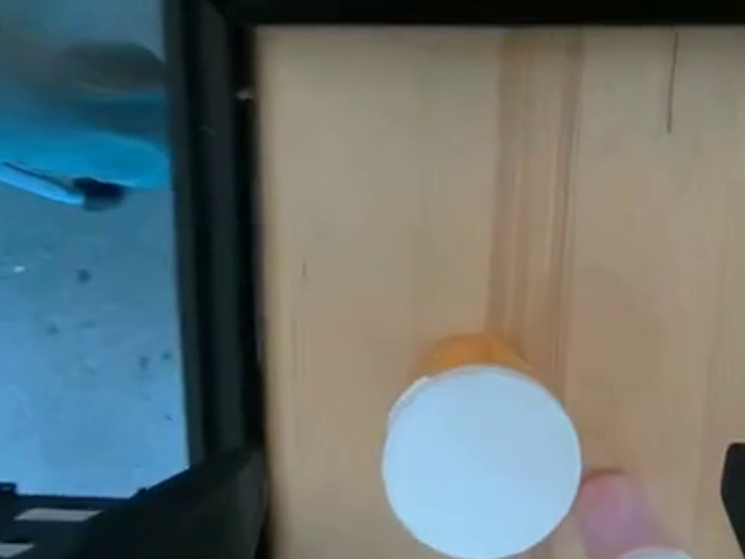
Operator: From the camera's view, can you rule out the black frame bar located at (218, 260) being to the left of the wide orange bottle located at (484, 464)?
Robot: no
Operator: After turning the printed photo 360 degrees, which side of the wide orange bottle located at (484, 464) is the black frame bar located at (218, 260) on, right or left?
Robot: left
